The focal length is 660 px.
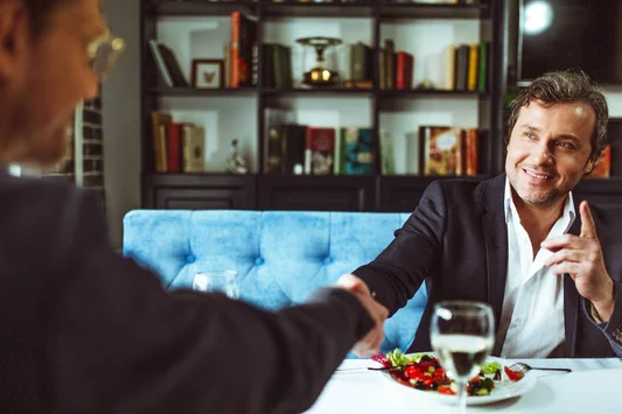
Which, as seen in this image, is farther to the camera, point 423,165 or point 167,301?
point 423,165

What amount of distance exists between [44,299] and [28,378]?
0.44 feet

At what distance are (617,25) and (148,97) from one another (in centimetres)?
272

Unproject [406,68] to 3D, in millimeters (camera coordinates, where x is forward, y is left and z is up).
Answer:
(3823, -551, 799)

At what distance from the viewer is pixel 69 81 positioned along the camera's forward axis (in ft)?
1.93

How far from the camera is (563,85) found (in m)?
1.72

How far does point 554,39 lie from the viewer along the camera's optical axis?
378 centimetres

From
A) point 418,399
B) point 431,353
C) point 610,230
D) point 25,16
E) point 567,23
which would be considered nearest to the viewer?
point 25,16

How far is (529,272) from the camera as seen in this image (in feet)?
5.43

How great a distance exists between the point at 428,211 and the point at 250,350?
1194 mm

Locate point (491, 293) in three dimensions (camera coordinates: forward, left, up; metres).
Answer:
(1.63, -0.45, -0.21)

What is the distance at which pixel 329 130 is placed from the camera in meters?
3.84

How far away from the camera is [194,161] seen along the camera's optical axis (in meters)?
3.92

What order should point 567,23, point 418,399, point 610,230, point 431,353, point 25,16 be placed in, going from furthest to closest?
point 567,23, point 610,230, point 431,353, point 418,399, point 25,16

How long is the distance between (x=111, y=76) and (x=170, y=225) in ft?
7.55

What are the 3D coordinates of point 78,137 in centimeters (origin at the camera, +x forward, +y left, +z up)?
(336, 117, 35)

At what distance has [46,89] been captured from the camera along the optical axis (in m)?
0.57

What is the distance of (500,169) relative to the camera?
3680mm

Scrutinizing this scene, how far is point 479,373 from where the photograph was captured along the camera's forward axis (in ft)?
3.69

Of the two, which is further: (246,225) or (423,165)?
(423,165)

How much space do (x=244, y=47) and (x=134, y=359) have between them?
3366 mm

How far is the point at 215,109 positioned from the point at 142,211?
7.49 ft

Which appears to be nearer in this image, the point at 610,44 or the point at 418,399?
the point at 418,399
